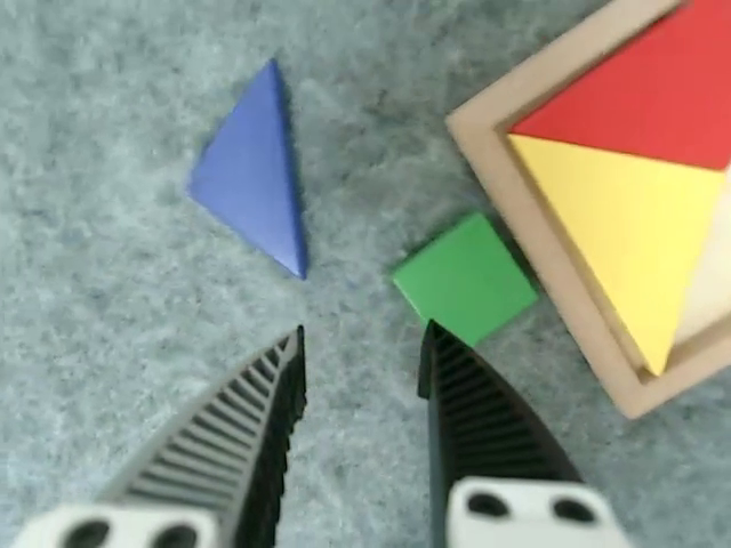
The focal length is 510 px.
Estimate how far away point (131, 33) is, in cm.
15.8
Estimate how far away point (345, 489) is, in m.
0.194
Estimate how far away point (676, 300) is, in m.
0.167
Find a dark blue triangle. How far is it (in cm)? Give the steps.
Location: (252, 171)
Opposite edges: (190, 181), (294, 168)
Apparent size = sqrt((294 - 190)^2 + (181 - 168)^2) = 105 px
Real size ≈ 3.2 cm
Distance = focal length * real size / apparent size = 510 * 3.2 / 105 = 15.5 cm
